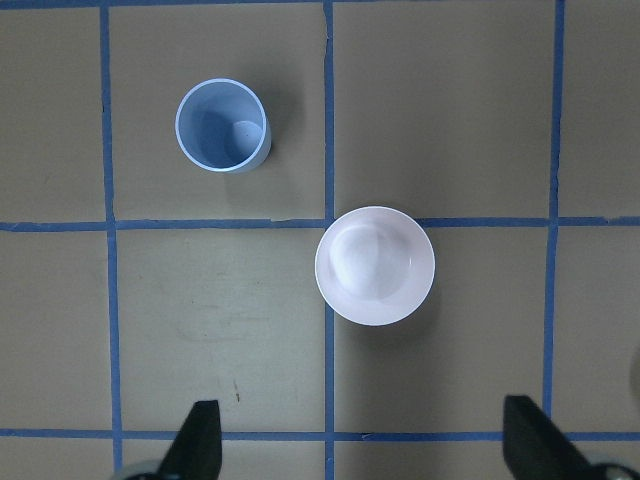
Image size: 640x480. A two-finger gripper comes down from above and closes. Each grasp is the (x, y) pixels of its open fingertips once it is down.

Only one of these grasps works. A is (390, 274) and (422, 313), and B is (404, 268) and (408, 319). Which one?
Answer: A

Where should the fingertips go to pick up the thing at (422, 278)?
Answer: [[393, 254], [437, 257]]

